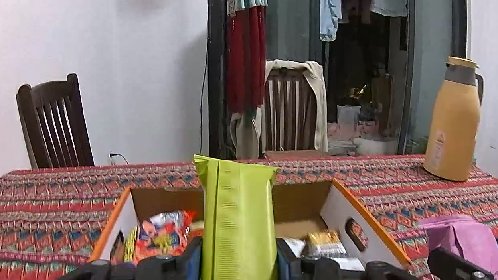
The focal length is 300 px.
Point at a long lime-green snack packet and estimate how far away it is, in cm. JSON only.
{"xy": [238, 244], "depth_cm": 13.4}
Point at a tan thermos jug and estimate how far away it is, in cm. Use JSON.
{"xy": [451, 124], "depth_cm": 58.7}
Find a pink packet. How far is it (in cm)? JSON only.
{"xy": [461, 240], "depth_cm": 15.1}
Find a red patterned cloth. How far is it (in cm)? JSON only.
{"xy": [44, 200], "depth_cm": 52.2}
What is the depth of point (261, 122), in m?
1.618
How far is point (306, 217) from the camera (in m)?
0.479
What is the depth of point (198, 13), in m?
1.714
